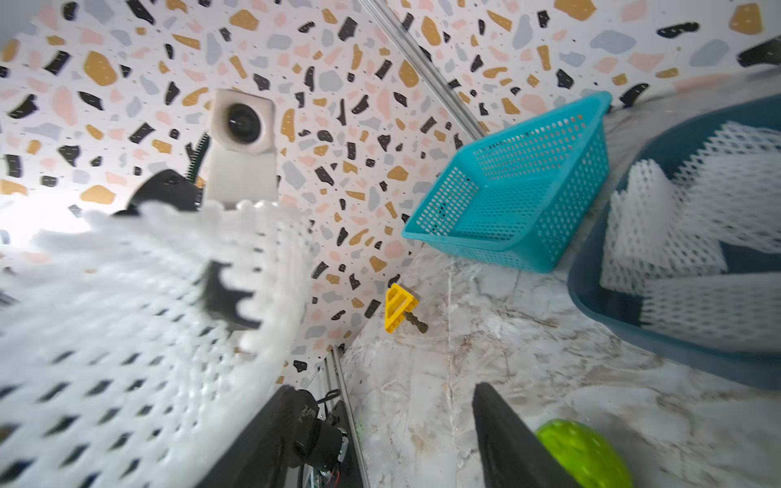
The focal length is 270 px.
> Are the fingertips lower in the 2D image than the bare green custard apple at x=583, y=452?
No.
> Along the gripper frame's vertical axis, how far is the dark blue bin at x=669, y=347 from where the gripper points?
Move 7.3 centimeters down.
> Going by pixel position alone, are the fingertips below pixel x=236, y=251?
Yes.
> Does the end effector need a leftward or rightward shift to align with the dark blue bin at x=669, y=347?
From what I can see, right.
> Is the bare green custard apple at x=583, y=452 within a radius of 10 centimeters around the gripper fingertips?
No
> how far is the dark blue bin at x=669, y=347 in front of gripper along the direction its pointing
9.3 centimeters along the approach axis.
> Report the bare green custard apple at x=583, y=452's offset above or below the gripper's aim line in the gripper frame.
You'd move 13.4 centimeters down.
